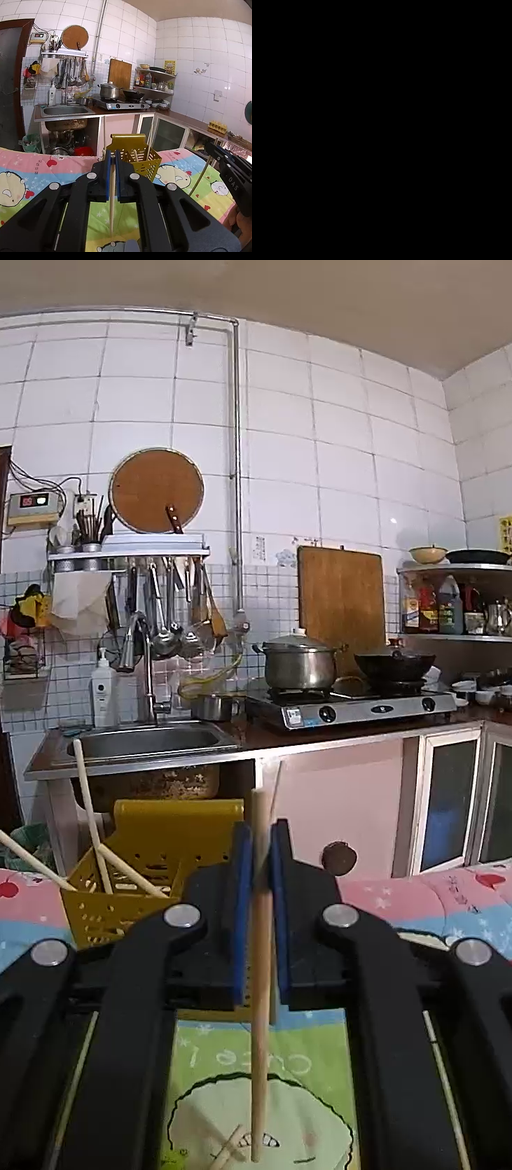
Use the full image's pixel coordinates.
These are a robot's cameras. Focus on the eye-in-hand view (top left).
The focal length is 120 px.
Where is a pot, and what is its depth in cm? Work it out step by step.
Pixel: (110, 91)
Edge pixels: (100, 90), (120, 91)
Apparent span = √((120 - 100)² + (91 - 90)²) = 20 px
True span ≈ 23.8 cm
Distance from the camera = focal length · true span / apparent span = 120 · 23.8 / 20 = 142.8 cm
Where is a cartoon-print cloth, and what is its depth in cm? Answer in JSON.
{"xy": [16, 174], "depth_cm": 27.6}
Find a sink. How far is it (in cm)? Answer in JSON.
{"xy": [66, 110], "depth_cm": 115.0}
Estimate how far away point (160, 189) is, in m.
0.067
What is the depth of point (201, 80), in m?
1.455
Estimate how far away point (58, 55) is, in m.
1.143
